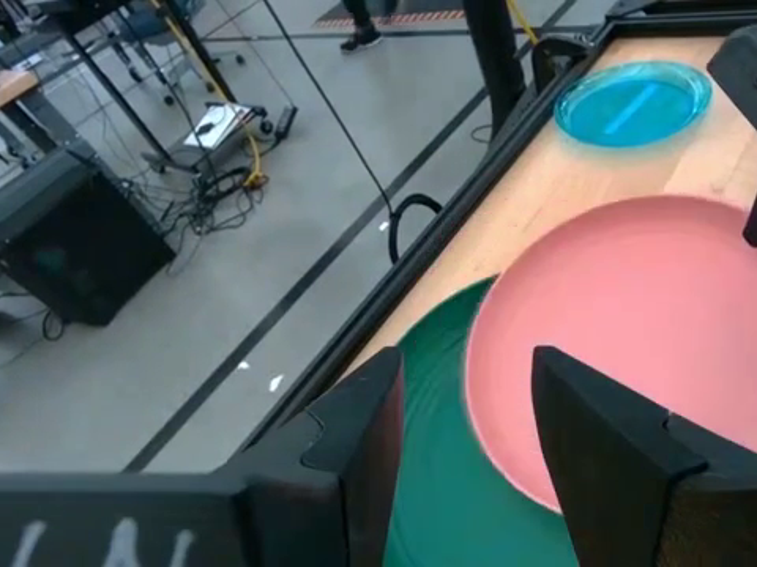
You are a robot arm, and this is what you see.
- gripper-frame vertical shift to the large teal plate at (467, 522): Down 7 in.
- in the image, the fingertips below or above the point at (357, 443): Above.
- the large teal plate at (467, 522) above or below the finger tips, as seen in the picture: Below.
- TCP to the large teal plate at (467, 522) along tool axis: 6 in.
